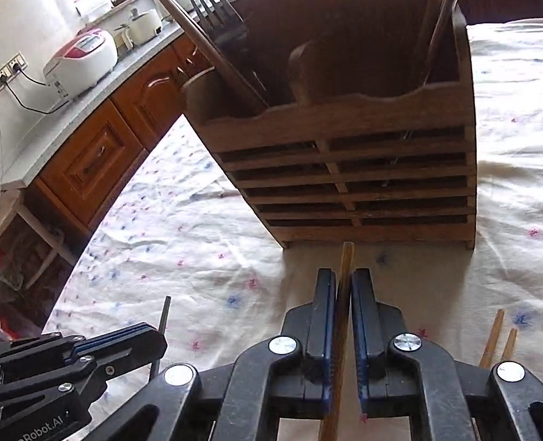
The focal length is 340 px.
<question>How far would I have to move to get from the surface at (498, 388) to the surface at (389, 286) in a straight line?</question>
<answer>Close to 5.6 inches.</answer>
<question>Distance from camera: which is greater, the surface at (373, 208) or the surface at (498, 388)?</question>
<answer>The surface at (373, 208).</answer>
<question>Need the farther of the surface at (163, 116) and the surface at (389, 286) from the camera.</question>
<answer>The surface at (163, 116) is the more distant one.</answer>
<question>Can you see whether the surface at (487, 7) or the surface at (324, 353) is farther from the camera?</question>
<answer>The surface at (487, 7) is more distant.</answer>
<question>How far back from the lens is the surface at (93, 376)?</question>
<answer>Its depth is about 5.3 inches.</answer>
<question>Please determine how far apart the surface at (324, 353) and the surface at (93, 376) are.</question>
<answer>About 4.8 inches.</answer>
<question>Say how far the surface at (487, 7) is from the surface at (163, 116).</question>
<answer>50.2 inches or so.</answer>
